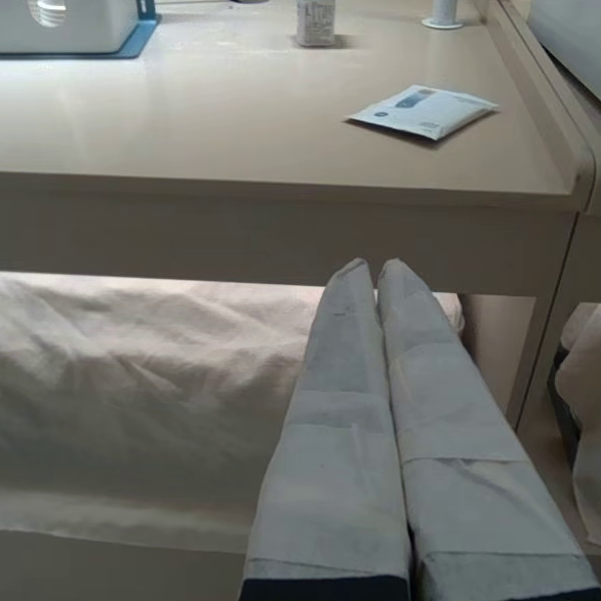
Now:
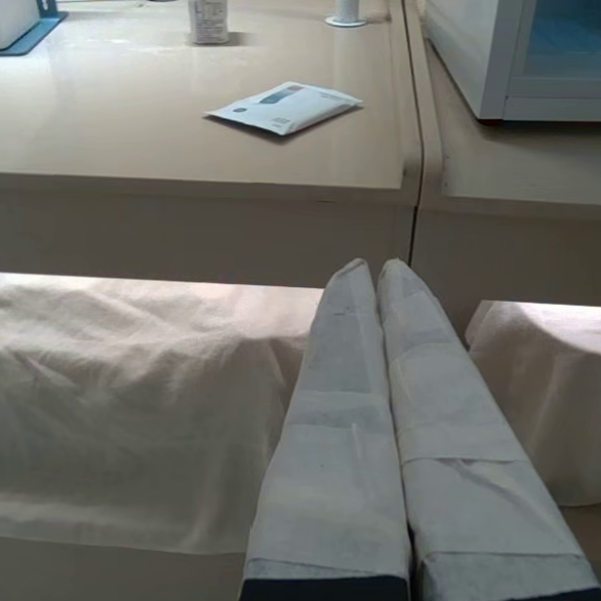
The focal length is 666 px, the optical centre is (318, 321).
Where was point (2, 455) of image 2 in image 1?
[102, 460]
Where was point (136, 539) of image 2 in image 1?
[240, 544]
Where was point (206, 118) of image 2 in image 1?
[347, 122]
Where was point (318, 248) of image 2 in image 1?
[474, 254]
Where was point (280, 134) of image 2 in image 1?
[433, 139]
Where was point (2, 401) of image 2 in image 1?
[104, 406]
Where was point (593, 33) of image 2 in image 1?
out of view
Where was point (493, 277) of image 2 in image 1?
out of view
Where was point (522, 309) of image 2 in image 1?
out of view
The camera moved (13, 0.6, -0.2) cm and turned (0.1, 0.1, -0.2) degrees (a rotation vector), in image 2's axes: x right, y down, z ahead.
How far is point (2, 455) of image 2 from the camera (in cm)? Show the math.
In image 1: (102, 460)
Lens distortion: small
Corrected for the turn = (102, 460) rotated by (-0.1, -0.1, 0.2) degrees = (100, 461)
Disparity in x = 100 − 2 = 98 px
Pixels from centre = 100 − 318 = -218 px
Depth = (focal length × move right − pixels from centre × move ahead) / disparity = (666 × 13 − (-218) × (-0.2)) / 98 = (8658 − 43.6) / 98 = 8614.4 / 98 = 87.9 cm
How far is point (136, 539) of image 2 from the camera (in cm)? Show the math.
In image 1: (240, 544)
Lens distortion: small
Corrected for the turn = (240, 544) rotated by (-0.1, -0.1, 0.2) degrees = (238, 545)
Disparity in x = 238 − 136 = 102 px
Pixels from centre = 238 − 318 = -80 px
Depth = (focal length × move right − pixels from centre × move ahead) / disparity = (666 × 13 − (-80) × (-0.2)) / 102 = (8658 − 16) / 102 = 8642 / 102 = 84.7 cm
